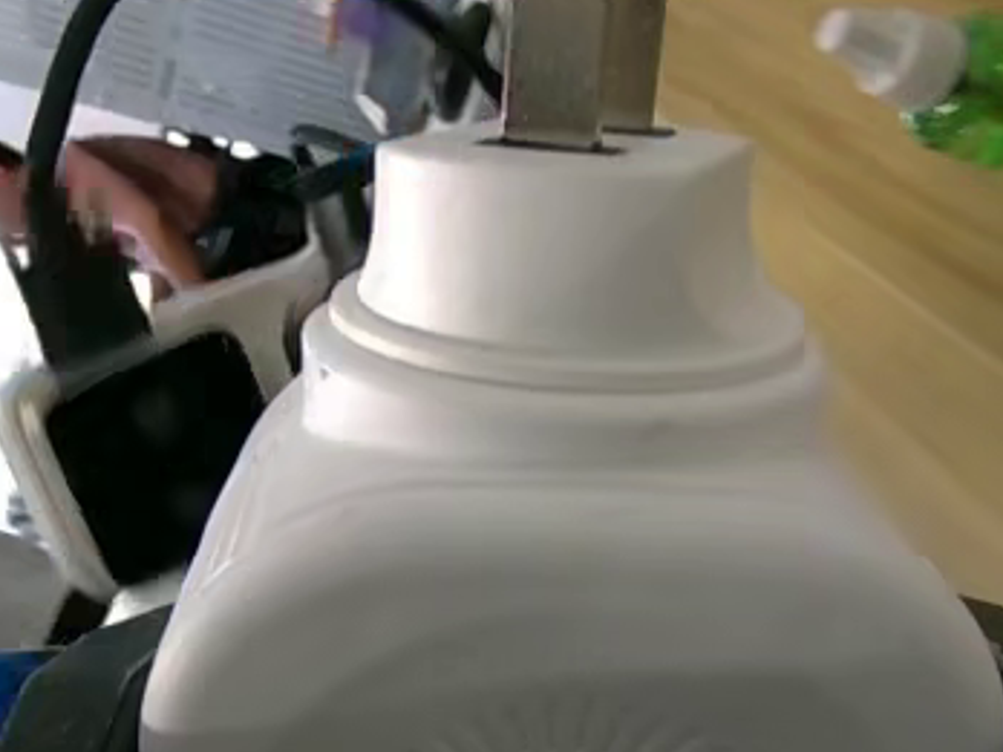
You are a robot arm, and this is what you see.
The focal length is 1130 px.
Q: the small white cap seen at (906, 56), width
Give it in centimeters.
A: About 3.7 cm across.
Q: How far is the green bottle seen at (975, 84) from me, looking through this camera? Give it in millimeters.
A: 346 mm.
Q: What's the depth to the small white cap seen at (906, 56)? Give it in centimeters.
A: Roughly 33.8 cm from the viewpoint.
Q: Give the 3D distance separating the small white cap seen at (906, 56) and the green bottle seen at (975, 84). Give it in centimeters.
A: Approximately 2.6 cm.
